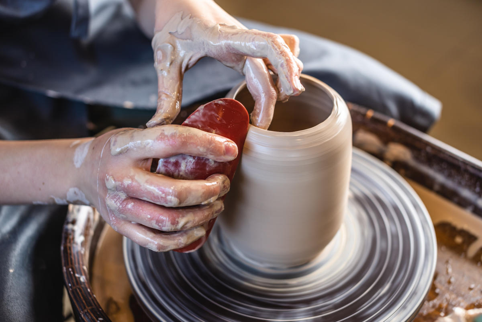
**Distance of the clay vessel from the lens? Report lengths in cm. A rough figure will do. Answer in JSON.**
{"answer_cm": 41}

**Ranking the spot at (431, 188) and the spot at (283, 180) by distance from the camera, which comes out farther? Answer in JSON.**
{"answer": "spot at (431, 188)"}

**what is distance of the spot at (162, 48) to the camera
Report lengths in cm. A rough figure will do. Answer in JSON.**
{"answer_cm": 47}

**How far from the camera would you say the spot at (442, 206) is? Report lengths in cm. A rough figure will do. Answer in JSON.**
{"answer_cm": 54}

